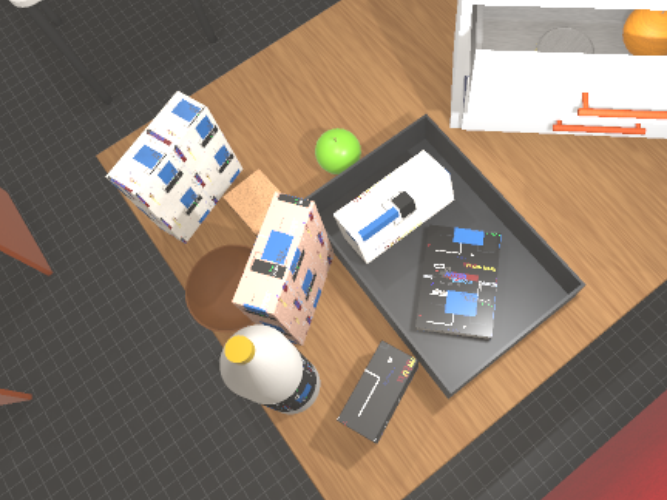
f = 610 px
Give the depth of the box at 178,167 relative to the camera.
[A] 1690 millimeters [B] 937 millimeters [C] 5492 millimeters [D] 3046 millimeters
B
What is the depth value of the spot at pixel 341,178?
[A] 2546 millimeters [B] 4054 millimeters [C] 1599 millimeters [D] 1004 millimeters
D
How far does the camera sit from the bottle at 269,369?
[A] 1440 millimeters [B] 716 millimeters
B
The bowl at 218,289 is less than 2000 millimeters from camera, true?
[A] No [B] Yes
B
What's the range from the camera to the spot at pixel 660,105?
[A] 1379 millimeters [B] 810 millimeters
B
